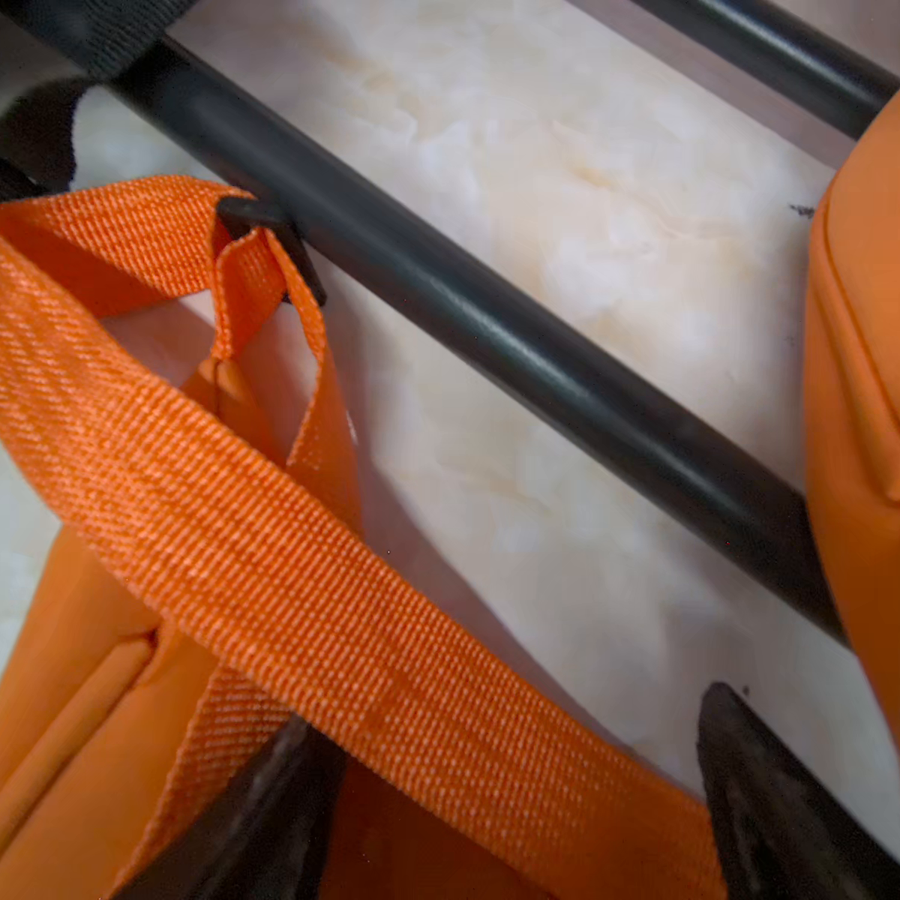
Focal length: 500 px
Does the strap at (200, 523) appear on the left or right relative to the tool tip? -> left
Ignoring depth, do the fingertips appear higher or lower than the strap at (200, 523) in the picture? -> lower
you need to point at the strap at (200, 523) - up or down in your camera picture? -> up
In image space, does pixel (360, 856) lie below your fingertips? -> yes
